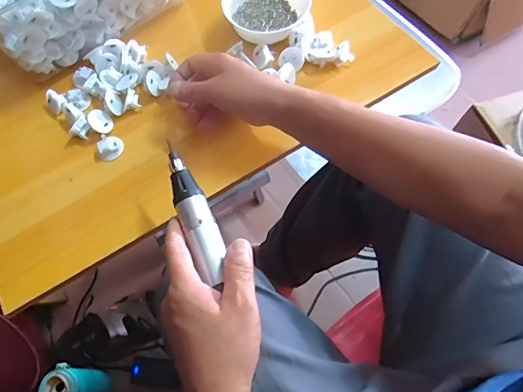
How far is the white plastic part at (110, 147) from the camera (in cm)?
50.7
